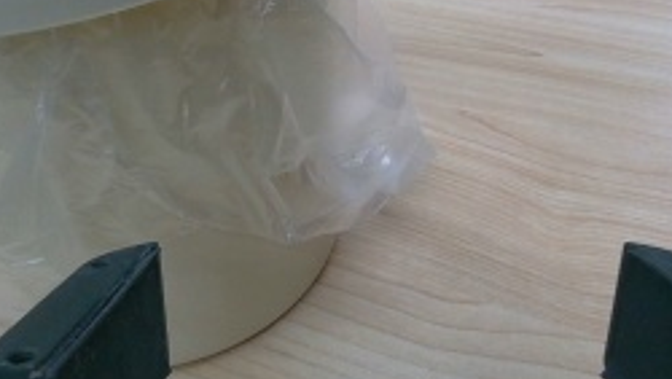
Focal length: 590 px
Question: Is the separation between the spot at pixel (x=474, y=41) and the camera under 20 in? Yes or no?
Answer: Yes

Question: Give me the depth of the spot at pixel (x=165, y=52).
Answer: 4.2 in

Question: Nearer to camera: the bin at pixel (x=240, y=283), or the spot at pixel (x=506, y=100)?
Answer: The bin at pixel (x=240, y=283)

